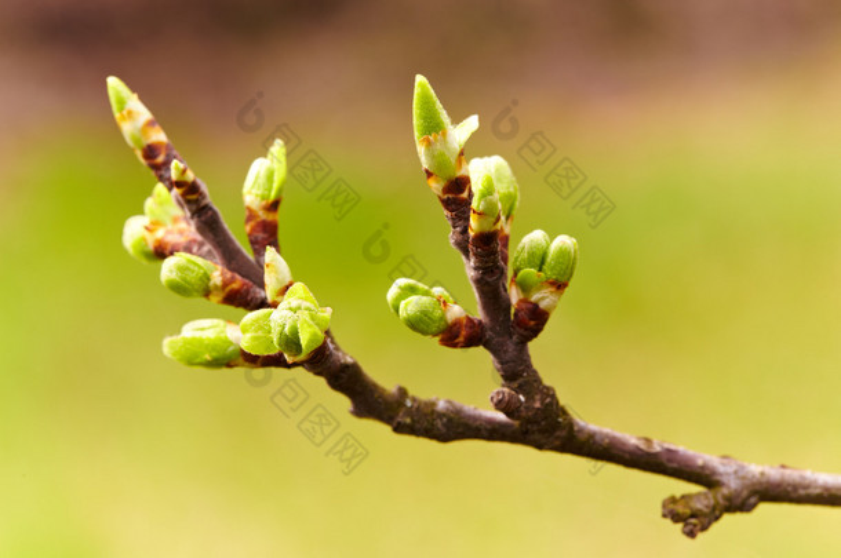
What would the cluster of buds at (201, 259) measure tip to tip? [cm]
3.3 cm
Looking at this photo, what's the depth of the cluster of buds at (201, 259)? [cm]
11.1 cm
